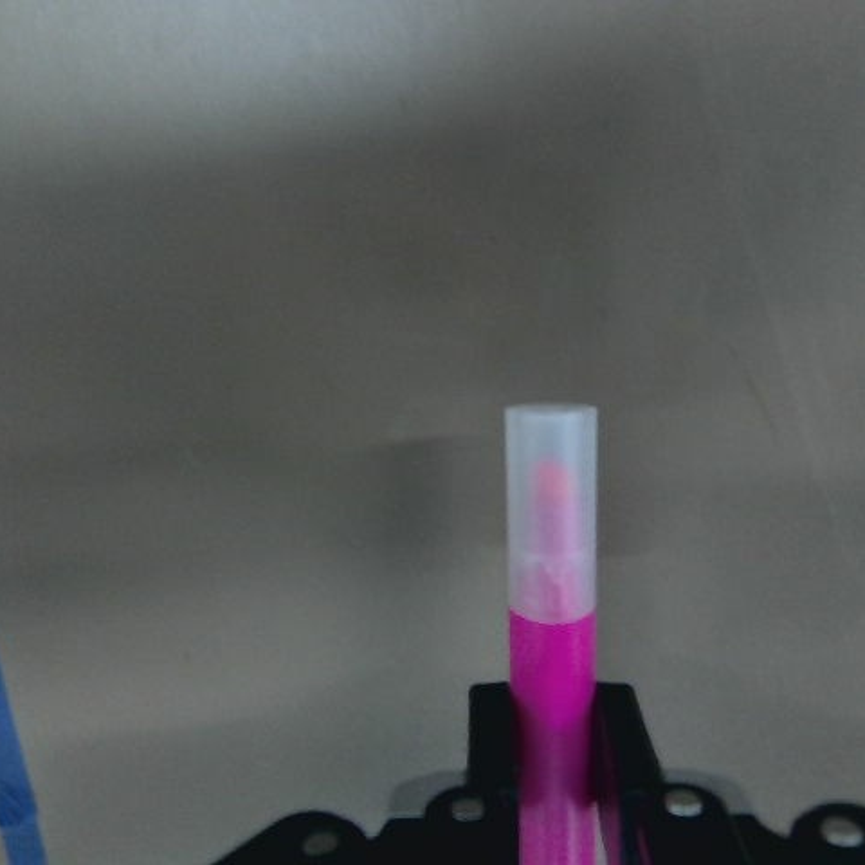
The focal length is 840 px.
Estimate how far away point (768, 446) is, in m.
0.17
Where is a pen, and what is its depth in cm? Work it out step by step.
Position in the image: (550, 440)
Opposite edges: (510, 634), (593, 634)
Span in pixels = 593 - 510 = 83 px
Real span ≈ 1.4 cm
Depth = focal length × real span / span in pixels = 840 × 1.4 / 83 = 14.2 cm
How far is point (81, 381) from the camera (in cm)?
17.9
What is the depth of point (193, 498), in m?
0.18
